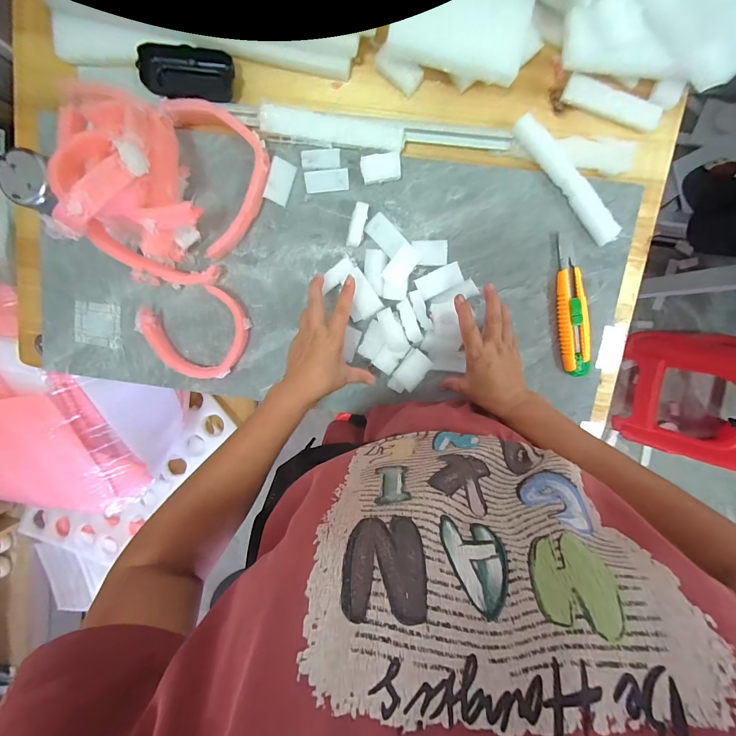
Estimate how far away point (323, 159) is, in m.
0.424
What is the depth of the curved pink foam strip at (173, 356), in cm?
45.1
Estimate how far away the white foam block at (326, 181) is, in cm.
43.0
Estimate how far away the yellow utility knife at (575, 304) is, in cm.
43.3
